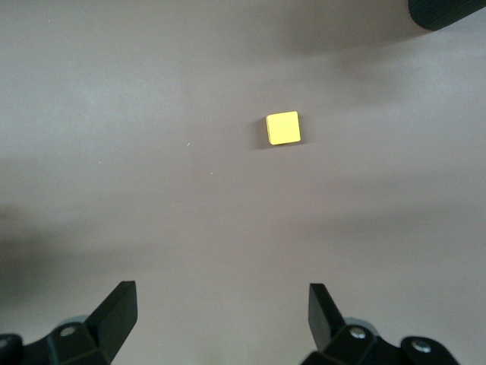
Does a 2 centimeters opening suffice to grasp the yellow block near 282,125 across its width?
No.
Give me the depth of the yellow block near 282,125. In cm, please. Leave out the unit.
48.3
